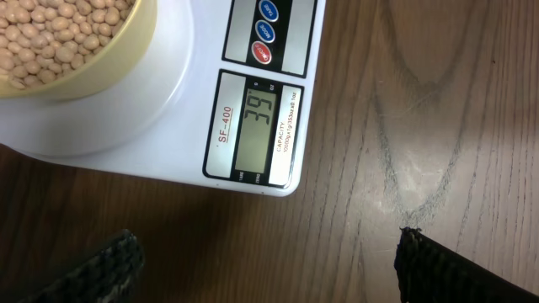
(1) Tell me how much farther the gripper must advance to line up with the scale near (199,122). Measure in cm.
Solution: 8.7 cm
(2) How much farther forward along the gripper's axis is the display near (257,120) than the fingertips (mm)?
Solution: 95 mm
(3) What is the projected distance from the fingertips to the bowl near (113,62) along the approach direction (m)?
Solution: 0.052 m
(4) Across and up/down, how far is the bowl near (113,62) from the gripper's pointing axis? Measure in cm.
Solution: left: 6.8 cm; up: 5.5 cm
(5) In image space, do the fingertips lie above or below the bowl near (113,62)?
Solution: below
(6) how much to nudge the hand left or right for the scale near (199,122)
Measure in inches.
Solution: left: 1.7 in
